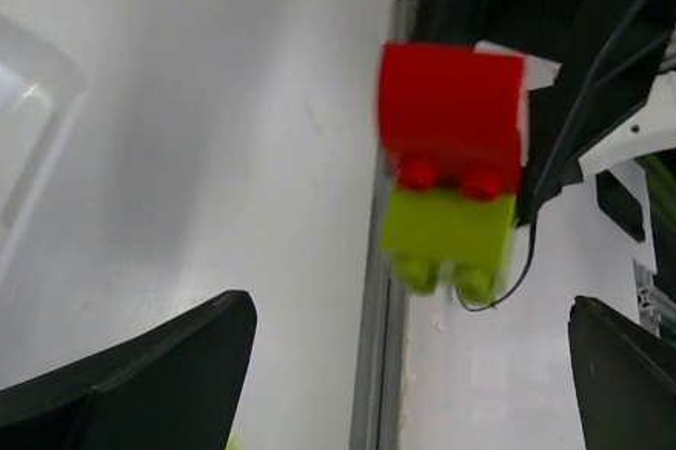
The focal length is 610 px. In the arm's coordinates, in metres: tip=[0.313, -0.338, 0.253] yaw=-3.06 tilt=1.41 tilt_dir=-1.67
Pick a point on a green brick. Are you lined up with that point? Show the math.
Green brick: at (439, 235)
Going straight down, the gripper lands at: (61, 415)
Offset right in the image ≈ -0.002 m
Offset up in the image ≈ 0.015 m
Image right, in the arm's axes = (cos(yaw), sin(yaw)) = (cos(-3.06), sin(-3.06)) = (-0.997, -0.082)
Image up, in the arm's axes = (-sin(yaw), cos(yaw)) = (0.082, -0.997)
Move = offset right * image right + offset up * image up = -0.002 * (-0.997, -0.082) + 0.015 * (0.082, -0.997) = (0.003, -0.015) m
Goal = tip + move = (0.313, -0.338) + (0.003, -0.015) = (0.316, -0.353) m
Length of the move = sqrt(0.003^2 + (-0.015)^2) = 0.015 m
Lined up (within 0.02 m)? 0.015 < 0.02, so yes
